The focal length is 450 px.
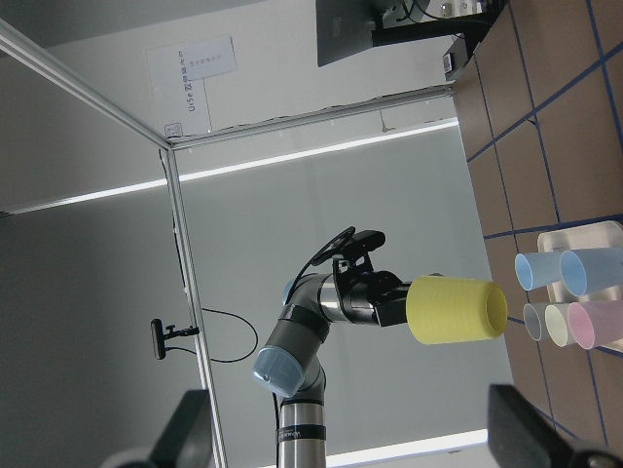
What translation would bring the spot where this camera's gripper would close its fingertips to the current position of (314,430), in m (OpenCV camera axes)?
(-0.014, 0.258, 0.559)

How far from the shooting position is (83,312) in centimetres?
246.2

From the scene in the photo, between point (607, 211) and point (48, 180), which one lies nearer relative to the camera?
point (607, 211)

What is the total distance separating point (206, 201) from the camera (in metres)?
2.456

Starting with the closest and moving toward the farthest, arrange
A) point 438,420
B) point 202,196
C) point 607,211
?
1. point 607,211
2. point 438,420
3. point 202,196

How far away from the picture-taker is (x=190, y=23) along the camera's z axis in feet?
8.465

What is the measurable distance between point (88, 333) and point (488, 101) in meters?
2.310

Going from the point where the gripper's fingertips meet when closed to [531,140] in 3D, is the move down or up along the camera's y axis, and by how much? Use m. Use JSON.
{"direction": "up", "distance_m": 0.252}

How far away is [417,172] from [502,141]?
1.290 m

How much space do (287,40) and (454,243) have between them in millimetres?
1453

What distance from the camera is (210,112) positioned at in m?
2.536

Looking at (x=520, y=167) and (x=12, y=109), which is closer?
(x=520, y=167)

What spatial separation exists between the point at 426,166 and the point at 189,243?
146.0cm

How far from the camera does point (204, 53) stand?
2.562 meters

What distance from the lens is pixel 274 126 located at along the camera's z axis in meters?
1.407

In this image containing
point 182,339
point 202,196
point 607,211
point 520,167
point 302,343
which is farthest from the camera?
point 202,196

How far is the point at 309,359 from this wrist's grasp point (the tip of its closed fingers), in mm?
522

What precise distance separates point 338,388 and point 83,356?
1394mm

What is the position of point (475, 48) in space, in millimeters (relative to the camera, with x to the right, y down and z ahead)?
(409, -471, 1159)

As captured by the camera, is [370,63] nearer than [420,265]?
No

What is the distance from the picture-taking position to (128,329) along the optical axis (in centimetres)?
243.8

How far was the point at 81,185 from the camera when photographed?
2515mm

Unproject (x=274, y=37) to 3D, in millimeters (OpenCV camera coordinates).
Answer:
(-238, -1095, 2548)

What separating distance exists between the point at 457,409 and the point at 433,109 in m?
1.547

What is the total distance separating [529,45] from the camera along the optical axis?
89.0cm

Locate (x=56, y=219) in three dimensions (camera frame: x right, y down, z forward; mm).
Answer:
(-1453, -63, 2508)

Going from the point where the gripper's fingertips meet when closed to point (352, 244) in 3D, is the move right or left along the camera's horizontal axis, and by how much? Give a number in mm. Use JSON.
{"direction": "right", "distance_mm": 39}
